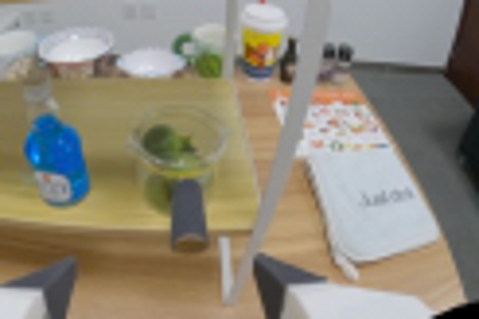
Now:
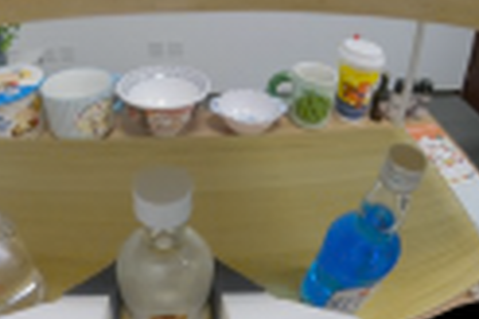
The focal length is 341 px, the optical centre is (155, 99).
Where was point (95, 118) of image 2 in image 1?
[20, 71]
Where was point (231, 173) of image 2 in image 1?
hidden
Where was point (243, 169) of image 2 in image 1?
[62, 102]
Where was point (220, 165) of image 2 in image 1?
hidden
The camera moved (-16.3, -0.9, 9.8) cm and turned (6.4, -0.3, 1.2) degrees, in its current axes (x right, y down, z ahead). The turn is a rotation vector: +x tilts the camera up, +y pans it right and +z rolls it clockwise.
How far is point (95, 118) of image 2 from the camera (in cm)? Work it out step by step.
Match in image 1: (20, 71)
Lens distortion: too large to triangulate
Depth ≈ 52.4 cm
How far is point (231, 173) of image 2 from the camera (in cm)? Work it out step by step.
Match in image 1: hidden, so can't triangulate
Depth ≈ 24.7 cm
